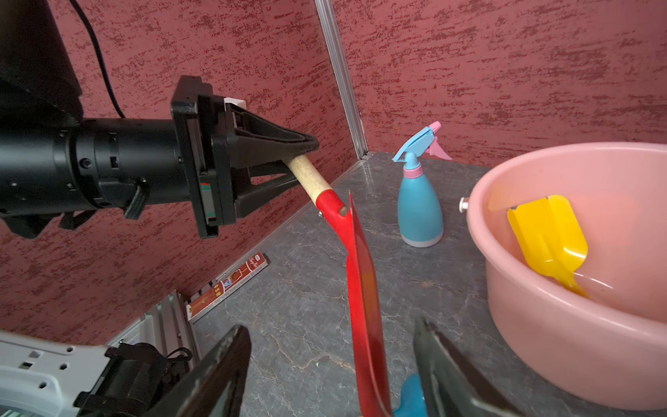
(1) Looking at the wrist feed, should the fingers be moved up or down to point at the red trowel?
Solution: Down
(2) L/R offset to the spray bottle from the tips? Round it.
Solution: 16 cm to the right
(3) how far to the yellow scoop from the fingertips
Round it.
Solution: 33 cm
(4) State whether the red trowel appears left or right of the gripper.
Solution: Right
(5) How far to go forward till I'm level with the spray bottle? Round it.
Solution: 31 cm
